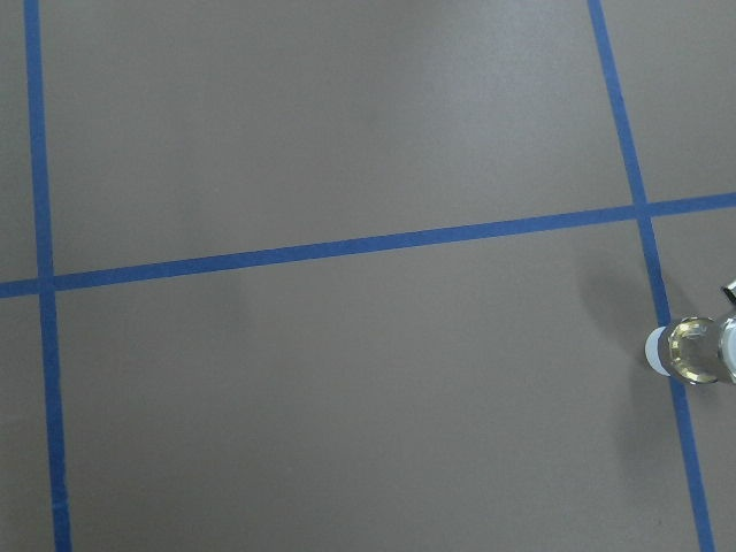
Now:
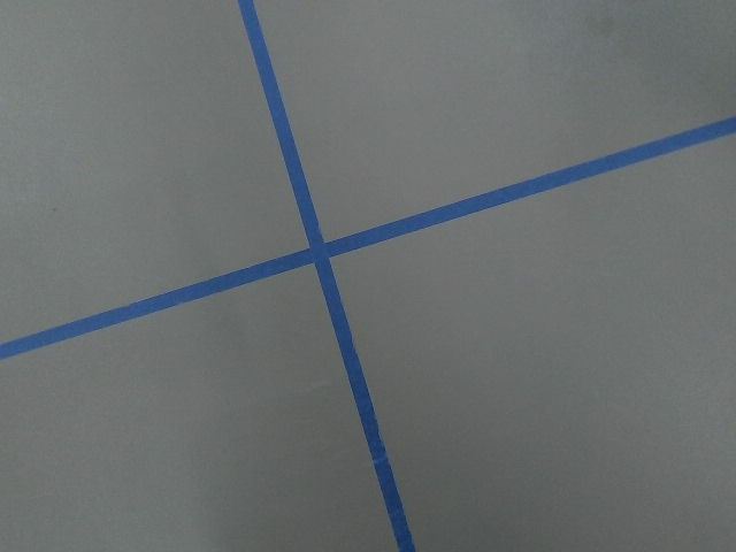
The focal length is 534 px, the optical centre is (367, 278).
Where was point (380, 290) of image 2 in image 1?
[98, 332]
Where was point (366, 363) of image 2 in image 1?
[67, 404]
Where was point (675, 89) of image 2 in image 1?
[423, 190]
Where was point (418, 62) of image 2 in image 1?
[187, 117]
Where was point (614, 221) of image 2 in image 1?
[342, 304]
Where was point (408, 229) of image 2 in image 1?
[141, 276]
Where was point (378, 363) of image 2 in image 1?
[80, 406]
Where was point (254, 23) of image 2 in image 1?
[35, 46]
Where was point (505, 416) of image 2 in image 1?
[196, 480]
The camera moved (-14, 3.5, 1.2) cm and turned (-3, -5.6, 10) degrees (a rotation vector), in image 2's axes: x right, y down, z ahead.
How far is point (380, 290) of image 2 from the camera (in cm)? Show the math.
Match in image 1: (98, 332)
Lens distortion: small
Without the rotation = (98, 332) rotated by (3, 5.6, -10) degrees = (172, 342)
Parallax in x = 172 - 380 = -208 px
Pixels from centre = 172 - 367 = -195 px
Depth = (focal length × move right - pixels from centre × move ahead) / parallax = (534 × (-14) - (-195) × 1.2) / (-208) = (-7476 - (-234)) / (-208) = -7242 / (-208) = 34.8 cm
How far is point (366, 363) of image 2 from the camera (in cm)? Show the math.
Match in image 1: (67, 404)
Lens distortion: small
Without the rotation = (67, 404) rotated by (3, 5.6, -10) degrees = (157, 413)
Parallax in x = 157 - 366 = -209 px
Pixels from centre = 157 - 367 = -210 px
Depth = (focal length × move right - pixels from centre × move ahead) / parallax = (534 × (-14) - (-210) × 1.2) / (-209) = (-7476 - (-252)) / (-209) = -7224 / (-209) = 34.6 cm
